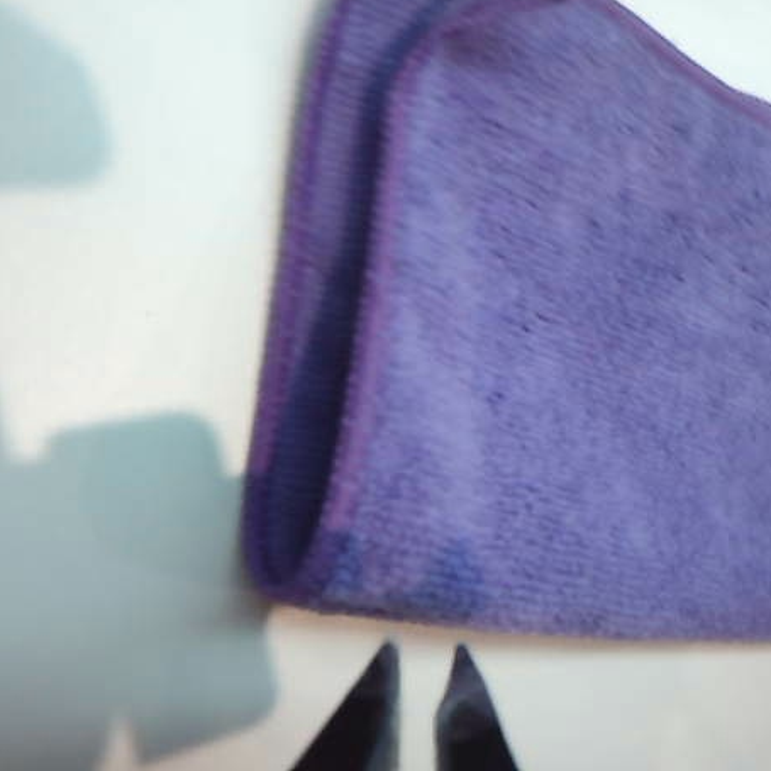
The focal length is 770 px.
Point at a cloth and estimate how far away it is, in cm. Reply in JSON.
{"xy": [654, 348], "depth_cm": 19.2}
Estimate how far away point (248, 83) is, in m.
0.149
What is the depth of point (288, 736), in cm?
15.9
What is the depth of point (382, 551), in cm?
14.4
